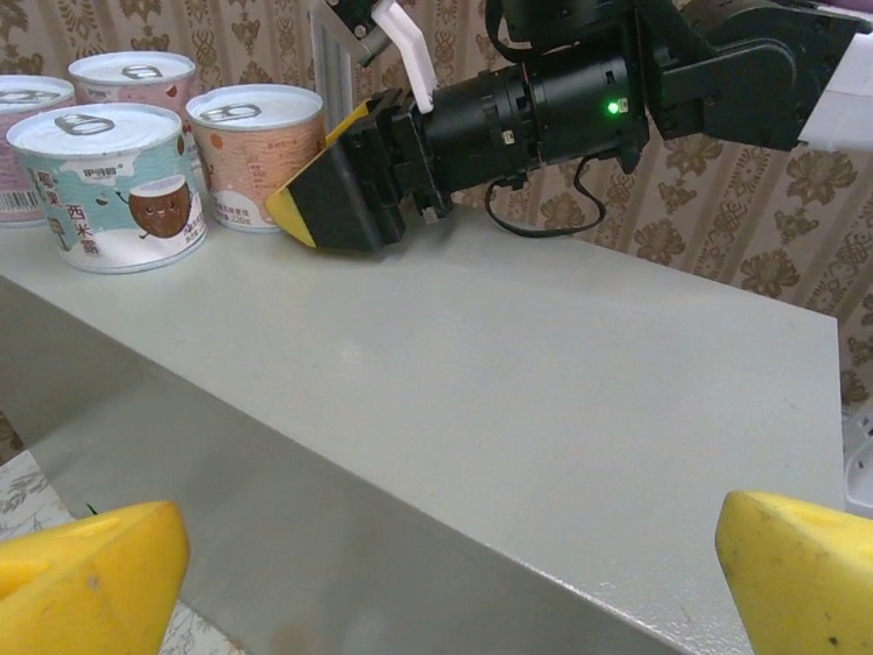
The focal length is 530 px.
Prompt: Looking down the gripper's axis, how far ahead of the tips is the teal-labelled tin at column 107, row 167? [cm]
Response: 17.7 cm.

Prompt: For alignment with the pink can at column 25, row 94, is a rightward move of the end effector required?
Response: No.

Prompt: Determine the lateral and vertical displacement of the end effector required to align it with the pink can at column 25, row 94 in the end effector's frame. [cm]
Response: 23.6 cm left and 6.1 cm up.

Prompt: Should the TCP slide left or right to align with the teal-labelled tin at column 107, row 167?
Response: Left.

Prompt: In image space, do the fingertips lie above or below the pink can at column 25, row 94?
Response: Below.

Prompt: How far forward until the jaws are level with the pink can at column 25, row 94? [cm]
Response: 25.3 cm.

